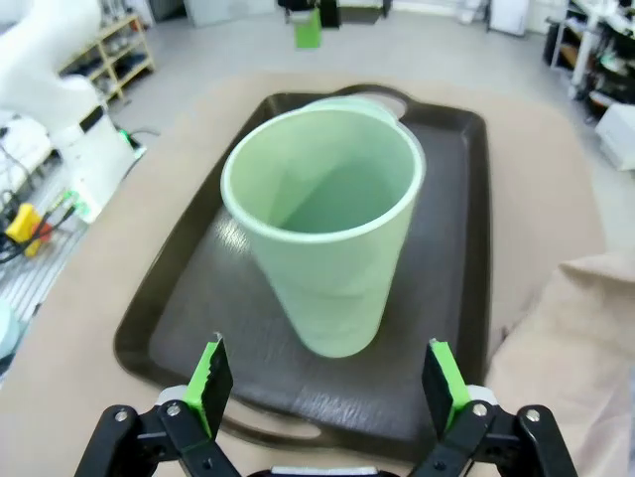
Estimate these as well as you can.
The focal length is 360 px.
distance from camera to the spot at pixel (548, 109)? Round it. 0.4 meters.
Depth order question: does the green cup at (327, 219) come after the spot at pixel (203, 50) going away from the camera? No.
Relative to the camera, is the spot at pixel (320, 286) farther off than the spot at pixel (487, 45)? No.
How far does the camera sit from the spot at pixel (270, 54)? Round it. 2.6 meters.
